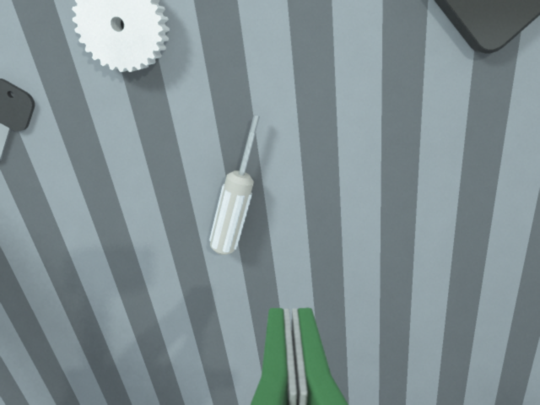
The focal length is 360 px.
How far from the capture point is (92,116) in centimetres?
21.2

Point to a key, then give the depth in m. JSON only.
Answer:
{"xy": [13, 111], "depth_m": 0.210}

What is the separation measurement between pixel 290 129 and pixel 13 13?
16.0 centimetres

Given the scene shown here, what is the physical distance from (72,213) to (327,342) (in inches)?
8.18

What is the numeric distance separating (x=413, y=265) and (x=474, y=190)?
0.207 feet

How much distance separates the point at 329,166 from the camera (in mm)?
219

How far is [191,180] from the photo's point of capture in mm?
227

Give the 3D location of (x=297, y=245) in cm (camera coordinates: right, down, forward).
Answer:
(1.9, 2.9, 24.3)

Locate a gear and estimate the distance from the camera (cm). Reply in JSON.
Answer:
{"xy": [126, 42], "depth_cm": 18.3}

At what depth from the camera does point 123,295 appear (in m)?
0.268

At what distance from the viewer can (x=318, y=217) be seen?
0.767ft

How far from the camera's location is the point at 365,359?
285 mm

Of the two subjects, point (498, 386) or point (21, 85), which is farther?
point (498, 386)

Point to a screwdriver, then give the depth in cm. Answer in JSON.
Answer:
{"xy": [234, 203], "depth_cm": 21.3}

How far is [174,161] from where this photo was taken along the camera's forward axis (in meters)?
0.222

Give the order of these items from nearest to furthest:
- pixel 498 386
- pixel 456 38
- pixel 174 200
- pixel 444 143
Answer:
pixel 456 38 < pixel 444 143 < pixel 174 200 < pixel 498 386

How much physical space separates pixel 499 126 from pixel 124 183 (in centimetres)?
22.7

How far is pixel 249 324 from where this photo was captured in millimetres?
275

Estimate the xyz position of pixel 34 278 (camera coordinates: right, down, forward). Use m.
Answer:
(-0.174, 0.056, 0.264)

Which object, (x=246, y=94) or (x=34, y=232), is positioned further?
(x=34, y=232)
